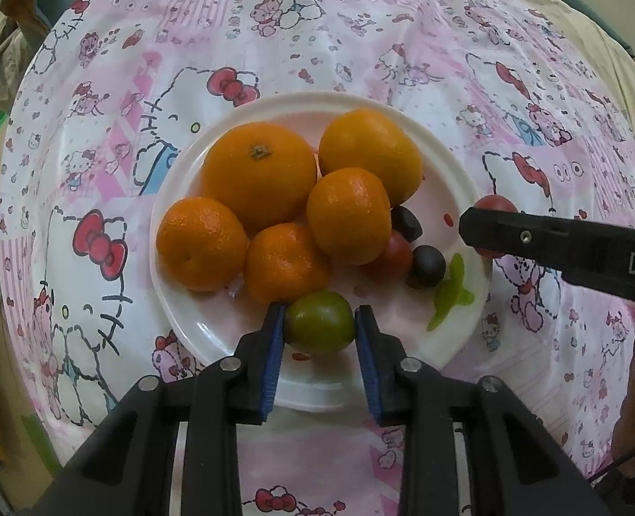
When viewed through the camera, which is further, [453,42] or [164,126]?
[453,42]

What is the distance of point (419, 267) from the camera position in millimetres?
147

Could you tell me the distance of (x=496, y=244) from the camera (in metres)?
0.104

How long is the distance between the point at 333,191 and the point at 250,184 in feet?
0.128

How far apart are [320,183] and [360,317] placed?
5.9 cm

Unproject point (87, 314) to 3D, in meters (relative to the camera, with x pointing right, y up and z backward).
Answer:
(-0.128, -0.034, -0.112)

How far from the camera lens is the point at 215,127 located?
15.3 centimetres

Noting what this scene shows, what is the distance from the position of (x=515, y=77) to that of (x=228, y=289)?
1.260ft

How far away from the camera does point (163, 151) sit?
160mm

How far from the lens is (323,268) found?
0.127 meters

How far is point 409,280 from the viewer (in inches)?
6.00

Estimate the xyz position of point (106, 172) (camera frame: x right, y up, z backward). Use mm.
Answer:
(-147, 57, -143)

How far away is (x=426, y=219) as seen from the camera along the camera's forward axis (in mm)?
169

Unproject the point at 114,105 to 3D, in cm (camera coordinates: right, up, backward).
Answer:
(-17.2, 12.5, -15.9)

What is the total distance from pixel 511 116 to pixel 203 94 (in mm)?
292

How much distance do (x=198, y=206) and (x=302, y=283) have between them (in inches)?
2.28

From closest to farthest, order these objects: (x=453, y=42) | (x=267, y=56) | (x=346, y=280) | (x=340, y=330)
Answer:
(x=340, y=330) < (x=346, y=280) < (x=267, y=56) < (x=453, y=42)

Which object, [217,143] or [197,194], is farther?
[197,194]

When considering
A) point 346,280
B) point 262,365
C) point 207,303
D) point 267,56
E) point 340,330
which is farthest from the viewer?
point 267,56

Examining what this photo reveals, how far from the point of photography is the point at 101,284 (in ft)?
0.397

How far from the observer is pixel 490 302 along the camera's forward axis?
154 millimetres

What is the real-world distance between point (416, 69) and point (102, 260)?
0.993 feet

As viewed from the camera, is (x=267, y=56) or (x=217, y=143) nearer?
(x=217, y=143)
